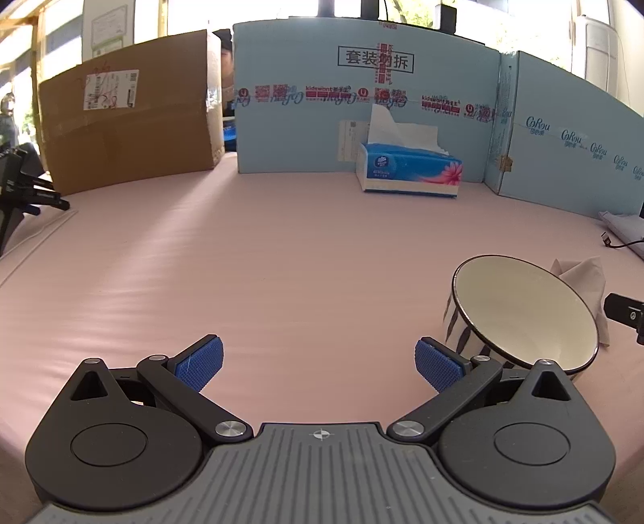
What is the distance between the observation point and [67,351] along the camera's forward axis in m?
0.194

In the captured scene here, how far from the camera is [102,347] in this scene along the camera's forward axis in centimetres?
20.5

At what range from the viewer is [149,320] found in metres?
0.238

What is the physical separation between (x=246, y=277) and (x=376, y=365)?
15.6 cm

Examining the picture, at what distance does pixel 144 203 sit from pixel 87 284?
238 millimetres

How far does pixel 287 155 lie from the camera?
1.863 feet

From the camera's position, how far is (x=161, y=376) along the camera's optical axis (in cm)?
8.0

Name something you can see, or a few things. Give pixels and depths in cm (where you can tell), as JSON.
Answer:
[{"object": "pink worktop", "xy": [281, 274], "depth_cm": 30.0}, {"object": "brown cardboard box", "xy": [129, 120], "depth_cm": 49.9}, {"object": "bowl", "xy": [523, 318]}]

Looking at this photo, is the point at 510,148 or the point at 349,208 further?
the point at 510,148

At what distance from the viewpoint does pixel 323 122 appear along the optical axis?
0.533m

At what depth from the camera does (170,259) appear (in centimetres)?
31.9

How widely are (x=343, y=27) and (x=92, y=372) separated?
61.0cm

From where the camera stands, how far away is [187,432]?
0.059m

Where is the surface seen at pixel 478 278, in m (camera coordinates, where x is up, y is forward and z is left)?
(-0.005, 0.199, -0.116)

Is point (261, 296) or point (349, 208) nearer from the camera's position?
point (261, 296)

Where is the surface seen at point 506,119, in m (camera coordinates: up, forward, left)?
(0.305, 0.465, -0.377)

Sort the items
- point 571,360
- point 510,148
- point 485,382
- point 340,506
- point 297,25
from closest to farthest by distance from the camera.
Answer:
point 340,506 → point 485,382 → point 571,360 → point 297,25 → point 510,148

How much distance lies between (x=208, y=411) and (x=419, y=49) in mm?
639
